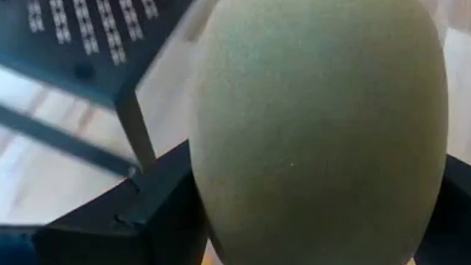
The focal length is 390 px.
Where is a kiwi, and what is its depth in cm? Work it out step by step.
Position in the image: (319, 119)
Endpoints: (190, 124), (447, 124)
Apparent size = 447 - 190 = 257 px
Real size: about 4.5 cm
Distance from the camera = focal length * real size / apparent size = 390 * 4.5 / 257 = 6.8 cm
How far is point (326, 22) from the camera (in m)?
0.064
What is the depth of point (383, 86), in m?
0.064
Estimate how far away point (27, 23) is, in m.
0.198
